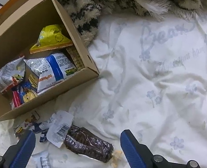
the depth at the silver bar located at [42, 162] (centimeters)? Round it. around 24 centimeters
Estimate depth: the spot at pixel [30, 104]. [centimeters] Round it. around 24 centimeters
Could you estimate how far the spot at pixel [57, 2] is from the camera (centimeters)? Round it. around 23 centimeters
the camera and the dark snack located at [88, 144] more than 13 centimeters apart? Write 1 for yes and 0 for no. 1
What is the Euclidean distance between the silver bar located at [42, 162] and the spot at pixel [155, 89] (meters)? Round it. around 0.28 meters
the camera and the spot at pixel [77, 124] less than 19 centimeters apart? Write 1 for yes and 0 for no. 0
